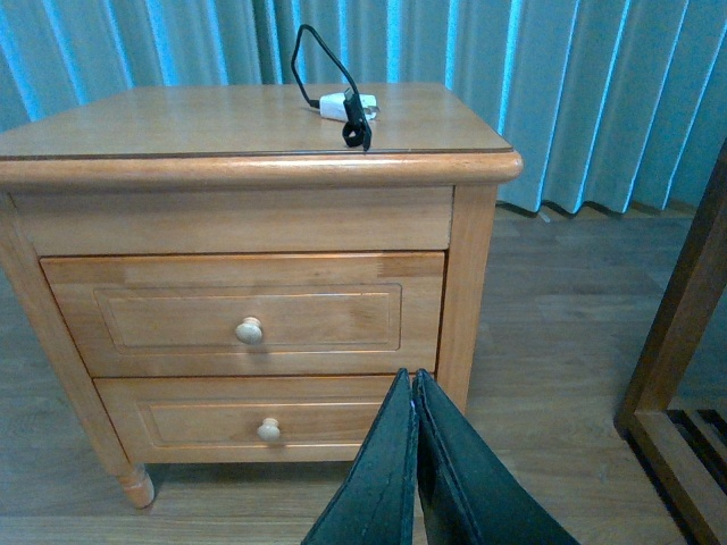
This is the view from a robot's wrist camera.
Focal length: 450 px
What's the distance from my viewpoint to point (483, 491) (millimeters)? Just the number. 65
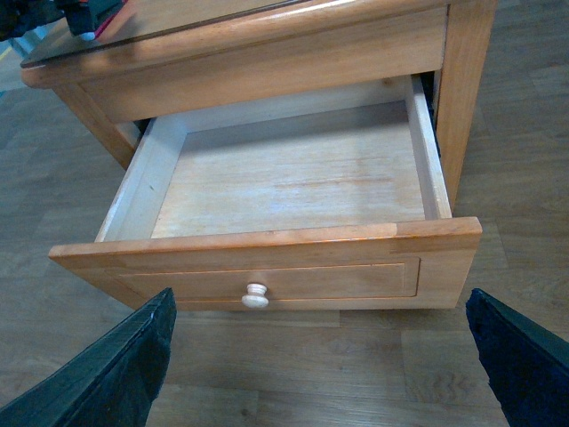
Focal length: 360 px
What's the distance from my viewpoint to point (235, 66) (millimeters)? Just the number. 348
